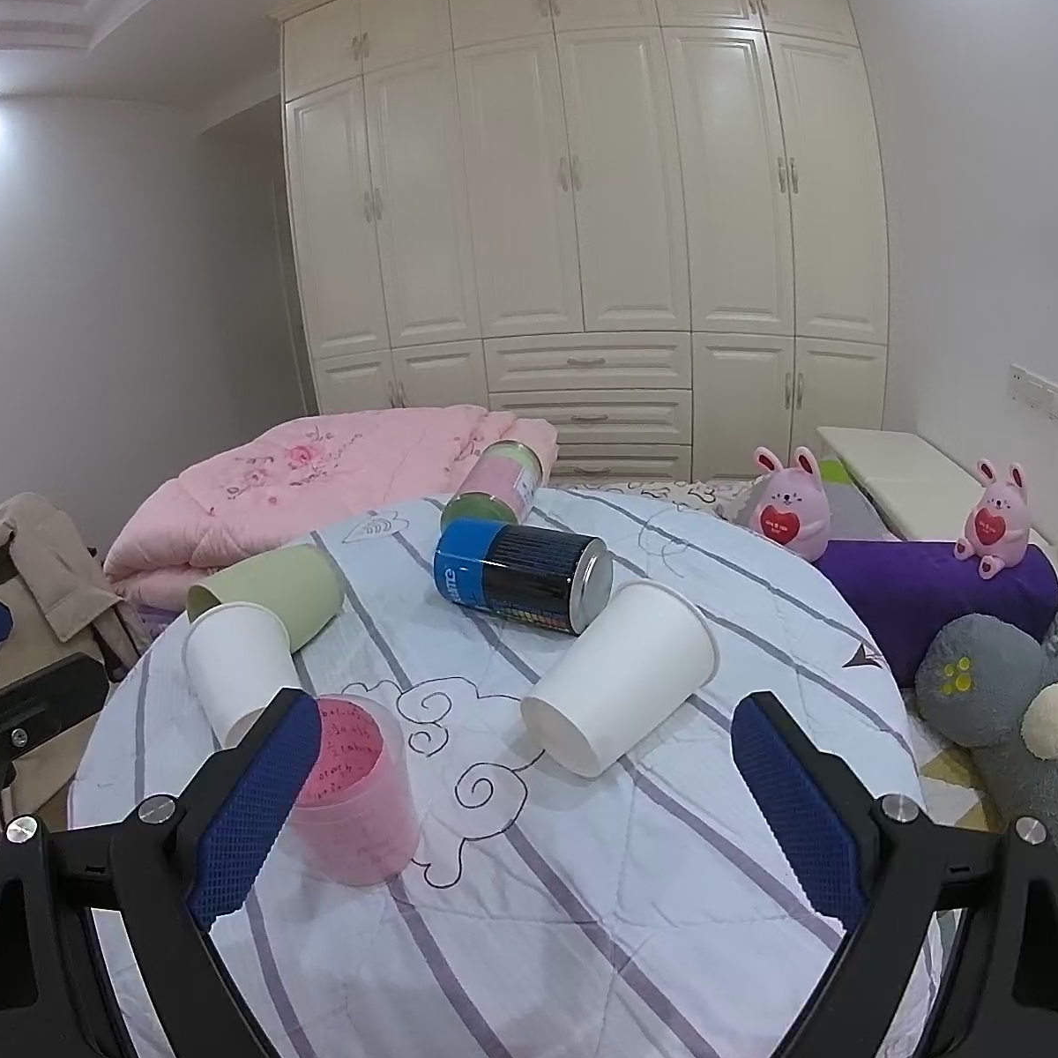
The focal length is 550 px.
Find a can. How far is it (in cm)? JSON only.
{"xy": [524, 576], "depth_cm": 34.3}
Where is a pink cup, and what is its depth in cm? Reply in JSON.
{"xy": [356, 792], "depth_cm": 17.8}
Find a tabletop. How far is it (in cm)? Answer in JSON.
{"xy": [577, 933], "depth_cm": 17.5}
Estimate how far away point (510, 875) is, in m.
0.20
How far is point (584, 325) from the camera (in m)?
1.88
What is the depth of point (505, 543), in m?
0.36
